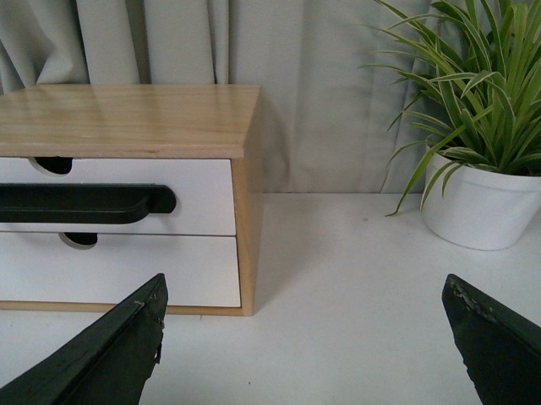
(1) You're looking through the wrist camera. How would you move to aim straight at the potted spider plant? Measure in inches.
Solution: 7.2 to the right, then 0.8 up
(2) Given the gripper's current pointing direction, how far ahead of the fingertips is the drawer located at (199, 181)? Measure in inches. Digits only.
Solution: 7.5
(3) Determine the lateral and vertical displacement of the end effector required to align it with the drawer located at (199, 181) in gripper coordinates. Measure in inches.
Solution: 2.8 to the left, then 2.3 down
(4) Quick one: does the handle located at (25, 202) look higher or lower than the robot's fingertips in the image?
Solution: higher
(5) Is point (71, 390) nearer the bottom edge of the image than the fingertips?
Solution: yes
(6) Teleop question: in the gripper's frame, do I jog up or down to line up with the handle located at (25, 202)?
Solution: down
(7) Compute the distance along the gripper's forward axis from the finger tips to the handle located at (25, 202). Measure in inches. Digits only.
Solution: 6.8
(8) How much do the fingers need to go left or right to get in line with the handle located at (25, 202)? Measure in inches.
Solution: 8.6 to the left
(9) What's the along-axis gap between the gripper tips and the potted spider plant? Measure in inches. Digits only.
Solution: 9.7
